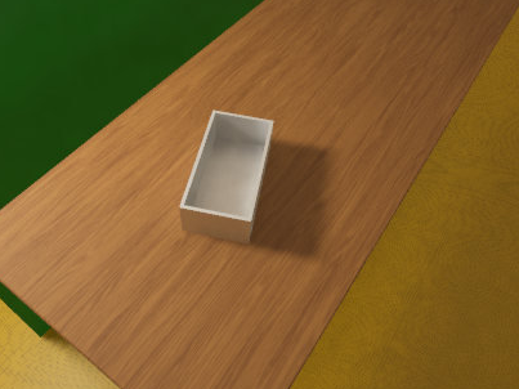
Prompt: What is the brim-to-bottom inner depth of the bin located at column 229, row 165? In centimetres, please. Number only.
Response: 6.3

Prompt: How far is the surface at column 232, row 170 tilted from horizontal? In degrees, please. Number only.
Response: 0

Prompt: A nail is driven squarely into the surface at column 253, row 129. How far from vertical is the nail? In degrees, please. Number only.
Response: 90

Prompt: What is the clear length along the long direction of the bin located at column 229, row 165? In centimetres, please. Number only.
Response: 19.5

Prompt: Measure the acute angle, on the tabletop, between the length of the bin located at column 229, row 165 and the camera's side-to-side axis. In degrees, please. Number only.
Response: 80

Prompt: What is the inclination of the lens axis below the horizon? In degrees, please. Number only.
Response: 56

